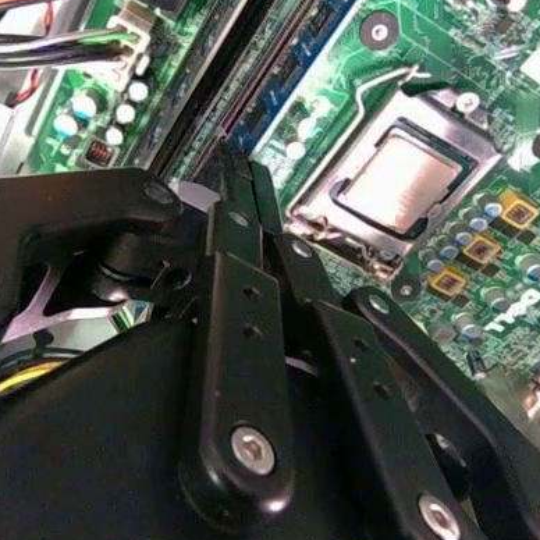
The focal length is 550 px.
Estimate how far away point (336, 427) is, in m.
0.084
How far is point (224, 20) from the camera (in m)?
0.157
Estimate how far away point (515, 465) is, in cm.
9.0
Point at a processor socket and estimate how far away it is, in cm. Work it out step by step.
Location: (387, 184)
Endpoints: (328, 249), (455, 111)
Apparent span = √((455 - 328)² + (249 - 111)²) = 188 px
True span ≈ 6.6 cm
Distance = focal length × true span / apparent span = 550 × 6.6 / 188 = 19.3 cm
